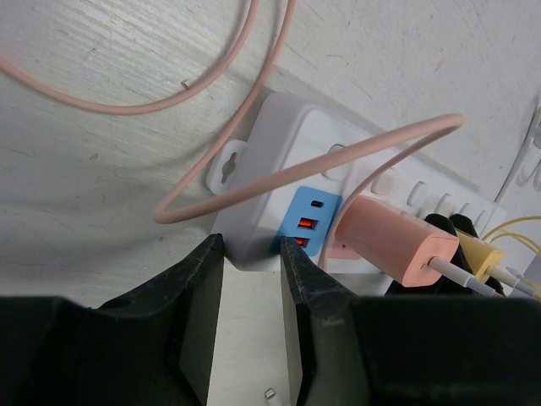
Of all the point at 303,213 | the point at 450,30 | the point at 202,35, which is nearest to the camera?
the point at 202,35

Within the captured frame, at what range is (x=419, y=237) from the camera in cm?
14.4

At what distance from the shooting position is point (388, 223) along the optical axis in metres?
0.155

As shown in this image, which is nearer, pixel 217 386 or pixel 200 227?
pixel 200 227

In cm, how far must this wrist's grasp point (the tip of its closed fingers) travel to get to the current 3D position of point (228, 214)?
1.7

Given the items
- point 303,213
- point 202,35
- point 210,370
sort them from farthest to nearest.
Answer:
point 303,213
point 202,35
point 210,370

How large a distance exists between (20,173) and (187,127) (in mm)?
60

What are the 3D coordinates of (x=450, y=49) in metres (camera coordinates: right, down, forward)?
(0.121, -0.101, 0.212)

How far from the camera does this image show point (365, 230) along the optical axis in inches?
6.35

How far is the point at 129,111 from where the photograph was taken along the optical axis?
0.393ft

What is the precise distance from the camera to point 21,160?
0.108 meters

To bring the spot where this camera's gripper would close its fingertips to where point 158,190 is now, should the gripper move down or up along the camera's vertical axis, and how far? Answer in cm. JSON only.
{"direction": "up", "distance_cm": 2.3}

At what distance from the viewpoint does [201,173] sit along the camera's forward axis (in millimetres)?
148

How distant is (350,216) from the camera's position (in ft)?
0.555

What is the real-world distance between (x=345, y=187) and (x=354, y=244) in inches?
1.16

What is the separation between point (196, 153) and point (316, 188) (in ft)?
0.181

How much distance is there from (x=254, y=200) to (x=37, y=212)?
8.0 cm

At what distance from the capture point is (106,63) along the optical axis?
0.109m

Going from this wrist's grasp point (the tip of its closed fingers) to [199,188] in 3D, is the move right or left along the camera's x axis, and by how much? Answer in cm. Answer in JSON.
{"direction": "left", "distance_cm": 2.4}

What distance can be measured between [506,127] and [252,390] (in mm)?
327

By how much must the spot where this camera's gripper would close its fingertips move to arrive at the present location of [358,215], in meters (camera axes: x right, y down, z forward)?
(0.053, -0.012, 0.017)

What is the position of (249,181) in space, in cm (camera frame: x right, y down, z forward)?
(-0.6, -1.1, 14.6)

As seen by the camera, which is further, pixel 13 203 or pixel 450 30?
pixel 450 30

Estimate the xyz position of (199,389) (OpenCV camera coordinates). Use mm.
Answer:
(-17, 49, 89)

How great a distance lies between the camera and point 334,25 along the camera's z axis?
15.4cm

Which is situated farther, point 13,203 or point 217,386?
point 217,386
